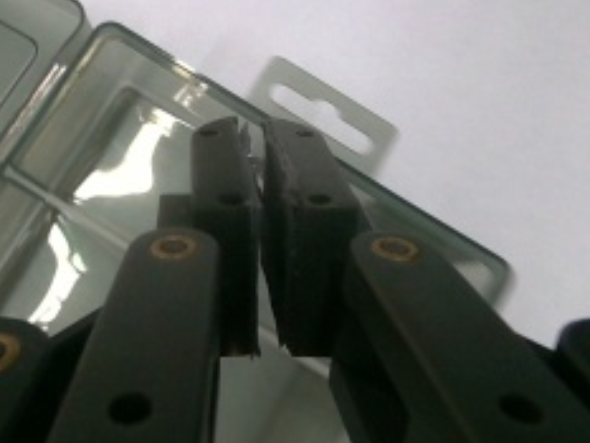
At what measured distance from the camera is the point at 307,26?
196 mm

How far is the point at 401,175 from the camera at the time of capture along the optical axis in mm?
196

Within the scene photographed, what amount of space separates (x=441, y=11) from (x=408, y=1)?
0.01 meters

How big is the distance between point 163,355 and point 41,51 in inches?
5.97

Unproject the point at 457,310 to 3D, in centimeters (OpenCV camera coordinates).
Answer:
(2.0, 1.1, 7.2)

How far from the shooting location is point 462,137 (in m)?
0.20

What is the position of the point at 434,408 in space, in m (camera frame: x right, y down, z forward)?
(0.014, 0.020, 0.061)

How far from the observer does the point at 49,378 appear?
0.06m

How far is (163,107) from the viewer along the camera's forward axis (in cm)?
18.1

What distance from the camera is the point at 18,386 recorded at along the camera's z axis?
55 millimetres

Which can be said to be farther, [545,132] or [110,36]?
[545,132]

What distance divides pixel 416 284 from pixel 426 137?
0.13 m

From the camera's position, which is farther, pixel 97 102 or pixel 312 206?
pixel 97 102

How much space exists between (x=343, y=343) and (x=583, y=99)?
0.544 feet

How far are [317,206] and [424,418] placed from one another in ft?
0.12

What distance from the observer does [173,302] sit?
6.8cm

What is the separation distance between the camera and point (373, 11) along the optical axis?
201 mm

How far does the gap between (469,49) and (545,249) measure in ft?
0.25

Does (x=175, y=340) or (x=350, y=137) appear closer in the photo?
(x=175, y=340)

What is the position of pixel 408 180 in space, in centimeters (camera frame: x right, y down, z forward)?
(3.8, -1.4, 19.6)

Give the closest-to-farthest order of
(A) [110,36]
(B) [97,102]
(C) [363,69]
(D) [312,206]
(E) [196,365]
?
(E) [196,365] < (D) [312,206] < (A) [110,36] < (B) [97,102] < (C) [363,69]

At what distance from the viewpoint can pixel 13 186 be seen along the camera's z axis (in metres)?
0.17

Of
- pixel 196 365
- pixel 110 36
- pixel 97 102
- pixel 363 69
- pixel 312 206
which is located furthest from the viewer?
pixel 363 69
